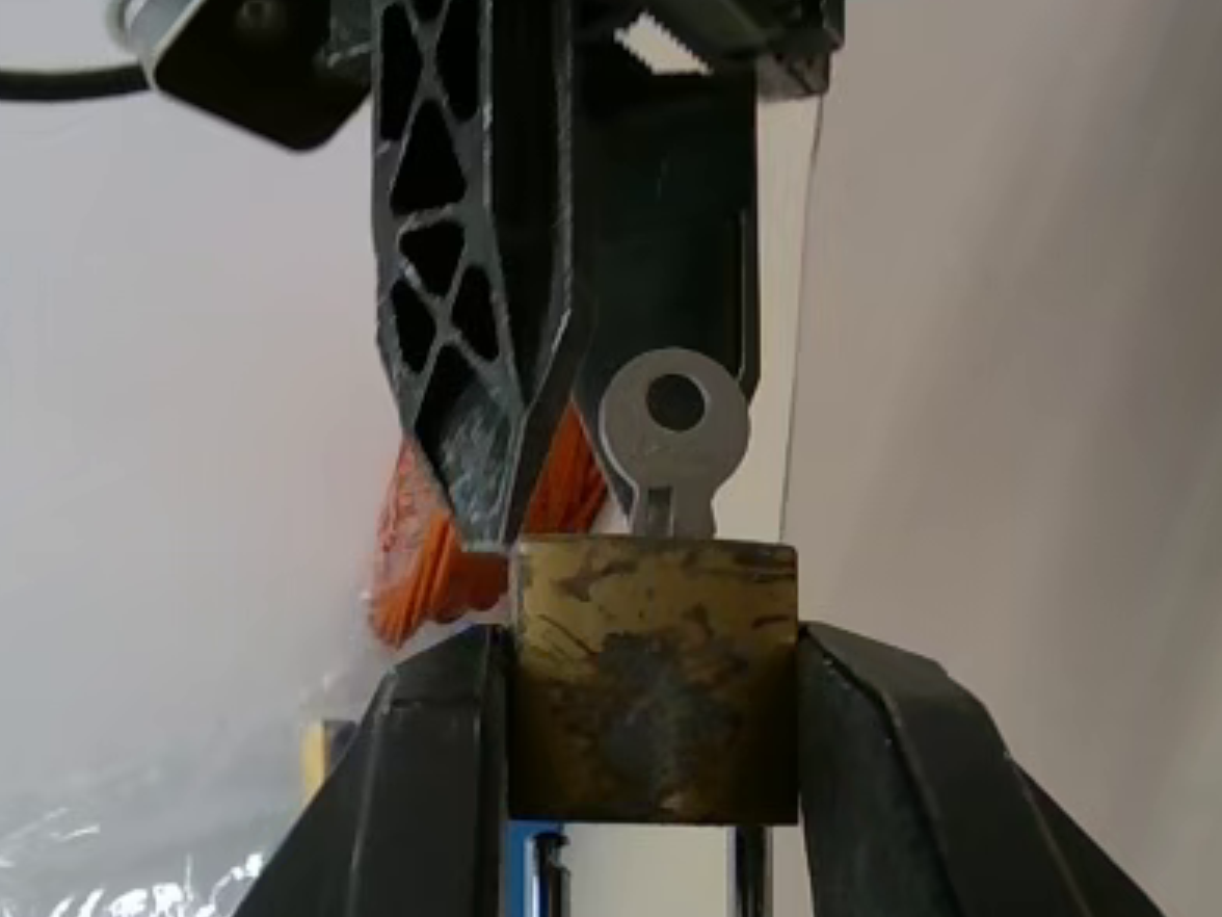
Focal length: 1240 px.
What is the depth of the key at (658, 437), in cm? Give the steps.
Physical size: about 1.3 cm
Endpoints: (595, 422), (740, 458)
Size in pixels = sqrt((740 - 595)^2 + (458 - 422)^2) = 149 px
Depth = focal length * physical size / size in pixels = 1240 * 1.3 / 149 = 10.8 cm
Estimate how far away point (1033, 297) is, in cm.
27.5
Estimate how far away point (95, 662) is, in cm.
65.9
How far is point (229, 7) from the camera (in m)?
0.183
